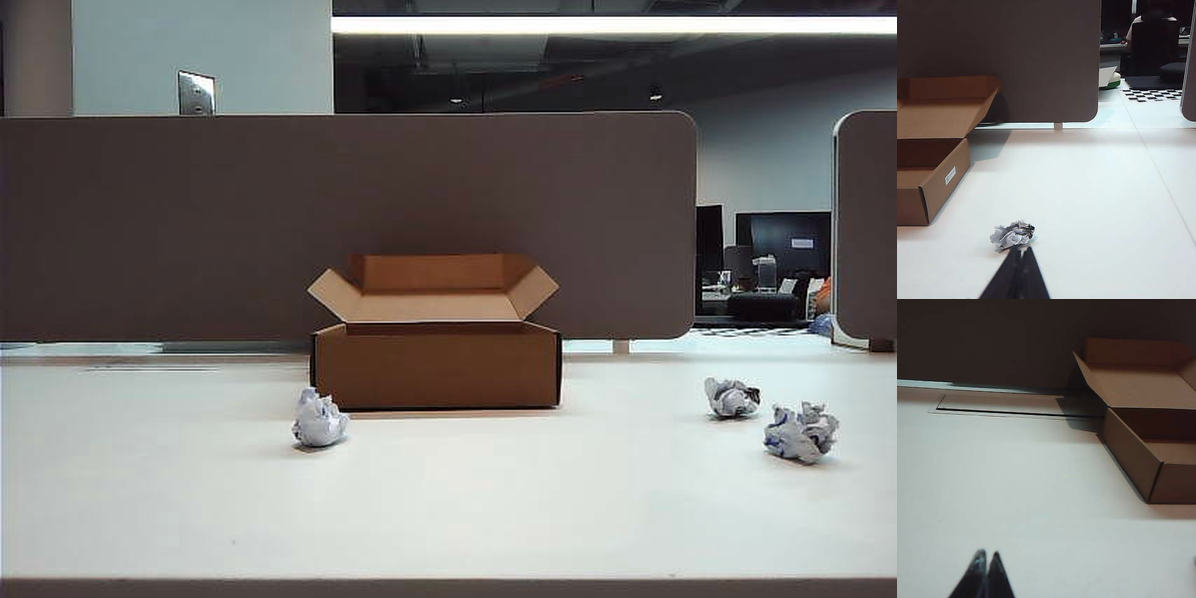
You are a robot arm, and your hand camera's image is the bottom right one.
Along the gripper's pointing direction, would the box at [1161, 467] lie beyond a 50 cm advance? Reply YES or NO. NO.
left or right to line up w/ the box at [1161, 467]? Right.
